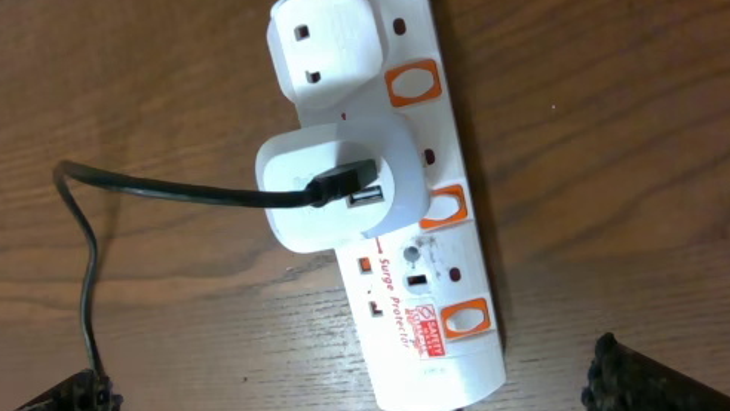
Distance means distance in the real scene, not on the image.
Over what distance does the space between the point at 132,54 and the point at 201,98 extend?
0.046 metres

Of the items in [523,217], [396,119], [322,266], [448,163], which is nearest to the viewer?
[396,119]

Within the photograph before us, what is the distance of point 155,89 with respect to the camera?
25.7 centimetres

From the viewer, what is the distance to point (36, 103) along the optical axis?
276mm

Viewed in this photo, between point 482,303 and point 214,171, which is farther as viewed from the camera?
point 214,171

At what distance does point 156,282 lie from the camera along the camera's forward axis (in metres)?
0.288

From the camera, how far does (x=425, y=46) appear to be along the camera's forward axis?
20.1 centimetres

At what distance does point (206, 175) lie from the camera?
0.263 meters

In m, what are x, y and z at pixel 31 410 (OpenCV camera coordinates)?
(-0.053, 0.033, 0.071)

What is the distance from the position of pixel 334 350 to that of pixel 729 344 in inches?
7.43

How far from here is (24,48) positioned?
268 mm

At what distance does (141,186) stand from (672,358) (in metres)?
0.244

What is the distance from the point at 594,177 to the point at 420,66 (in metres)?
0.093

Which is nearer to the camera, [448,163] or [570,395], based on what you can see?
[448,163]

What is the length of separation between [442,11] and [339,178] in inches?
4.35

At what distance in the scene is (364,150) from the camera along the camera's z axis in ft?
0.584

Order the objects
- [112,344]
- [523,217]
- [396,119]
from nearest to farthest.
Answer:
[396,119] < [523,217] < [112,344]

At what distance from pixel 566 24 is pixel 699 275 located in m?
0.125

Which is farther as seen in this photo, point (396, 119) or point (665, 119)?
point (665, 119)

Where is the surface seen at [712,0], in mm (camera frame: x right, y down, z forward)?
(135, -80, 199)

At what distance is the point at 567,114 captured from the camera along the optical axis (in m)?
0.218

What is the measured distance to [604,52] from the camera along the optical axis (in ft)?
0.689

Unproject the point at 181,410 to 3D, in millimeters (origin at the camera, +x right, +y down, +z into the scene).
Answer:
(-123, 138, 311)
